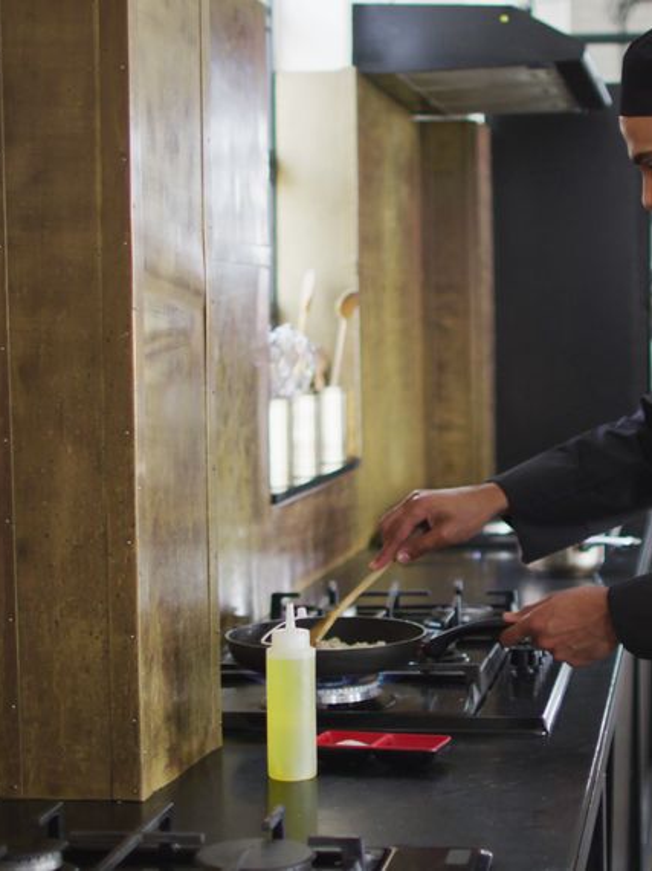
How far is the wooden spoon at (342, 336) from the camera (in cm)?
369.3
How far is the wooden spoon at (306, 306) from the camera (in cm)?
366.6
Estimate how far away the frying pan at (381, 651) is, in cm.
206.6
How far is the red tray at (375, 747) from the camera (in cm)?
187.7
